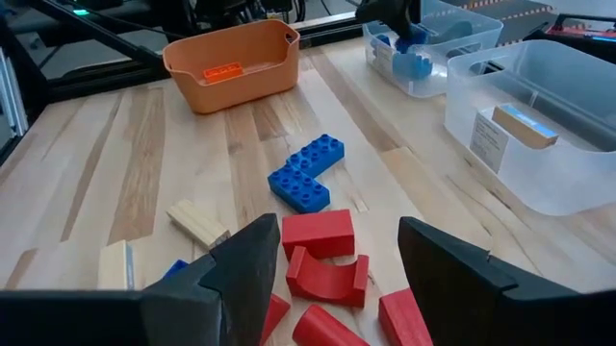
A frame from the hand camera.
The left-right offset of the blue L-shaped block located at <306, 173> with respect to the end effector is 2.0 cm to the left.
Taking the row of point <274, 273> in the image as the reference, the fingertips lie above it.
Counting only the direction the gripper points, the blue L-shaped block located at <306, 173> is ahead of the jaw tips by 22.9 cm.
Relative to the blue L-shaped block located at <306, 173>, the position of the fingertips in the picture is lower.
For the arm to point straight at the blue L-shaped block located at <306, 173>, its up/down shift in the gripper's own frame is 6.3 cm down.
